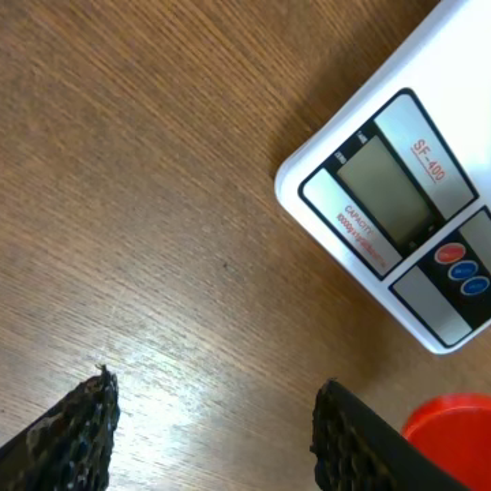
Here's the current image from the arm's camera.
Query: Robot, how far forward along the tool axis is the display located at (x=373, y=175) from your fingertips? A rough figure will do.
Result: About 4 in.
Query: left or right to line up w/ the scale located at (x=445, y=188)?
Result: Right.
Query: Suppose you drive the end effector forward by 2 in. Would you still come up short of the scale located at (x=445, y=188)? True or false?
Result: true
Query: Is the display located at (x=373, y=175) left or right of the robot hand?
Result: Right, no doubt.
